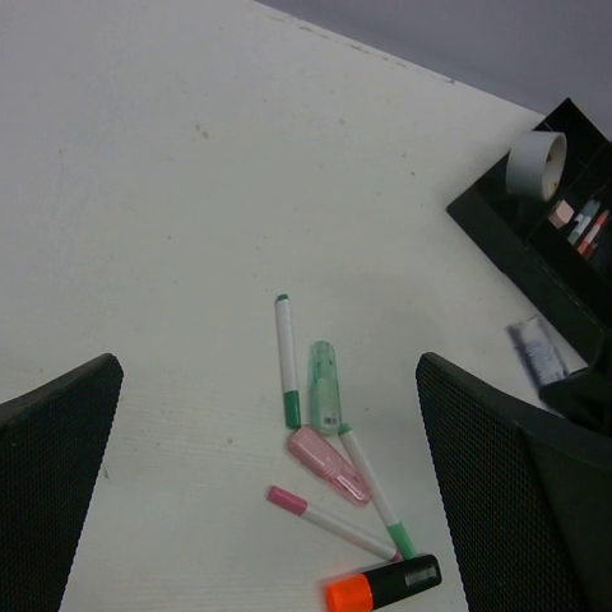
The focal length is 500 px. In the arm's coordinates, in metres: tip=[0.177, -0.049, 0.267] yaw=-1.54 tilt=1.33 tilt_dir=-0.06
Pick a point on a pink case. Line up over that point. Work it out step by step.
Pink case: pixel (309, 445)
Going straight down, the gripper lands at: (153, 492)
Gap right in the picture ≈ 0.121 m
Gap up in the picture ≈ 0.041 m
Picture right, in the arm's axes = (cos(yaw), sin(yaw)) = (cos(-1.54), sin(-1.54)) = (0.031, -1.000)
Picture up, in the arm's axes = (-sin(yaw), cos(yaw)) = (1.000, 0.031)
Move = gap right × picture right + gap up × picture up = 0.121 × (0.031, -1.000) + 0.041 × (1.000, 0.031) = (0.045, -0.120) m
Goal = tip + move = (0.177, -0.049) + (0.045, -0.120) = (0.222, -0.169) m
Length of the move = √(0.045² + (-0.120)²) = 0.128 m
Lined up before the move (within 0.02 m)? 0.128 ≥ 0.02, so no
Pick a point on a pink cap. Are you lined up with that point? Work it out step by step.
Pink cap: pixel (283, 497)
Going straight down, the gripper lands at: (153, 492)
Gap right in the picture ≈ 0.100 m
Gap up in the picture ≈ -0.001 m
Picture right, in the arm's axes = (cos(yaw), sin(yaw)) = (cos(-1.54), sin(-1.54)) = (0.031, -1.000)
Picture up, in the arm's axes = (-sin(yaw), cos(yaw)) = (1.000, 0.031)
Move = gap right × picture right + gap up × picture up = 0.100 × (0.031, -1.000) + (-0.001) × (1.000, 0.031) = (0.002, -0.100) m
Goal = tip + move = (0.177, -0.049) + (0.002, -0.100) = (0.179, -0.149) m
Length of the move = √(0.002² + (-0.100)²) = 0.100 m
Lined up (within 0.02 m)? 0.100 ≥ 0.02, so no
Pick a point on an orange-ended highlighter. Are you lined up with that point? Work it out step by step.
Orange-ended highlighter: pixel (374, 589)
Going straight down, the gripper lands at: (153, 492)
Gap right in the picture ≈ 0.173 m
Gap up in the picture ≈ -0.066 m
Picture right, in the arm's axes = (cos(yaw), sin(yaw)) = (cos(-1.54), sin(-1.54)) = (0.031, -1.000)
Picture up, in the arm's axes = (-sin(yaw), cos(yaw)) = (1.000, 0.031)
Move = gap right × picture right + gap up × picture up = 0.173 × (0.031, -1.000) + (-0.066) × (1.000, 0.031) = (-0.061, -0.175) m
Goal = tip + move = (0.177, -0.049) + (-0.061, -0.175) = (0.116, -0.224) m
Length of the move = √((-0.061)² + (-0.175)²) = 0.185 m
Lined up (within 0.02 m)? 0.185 ≥ 0.02, so no
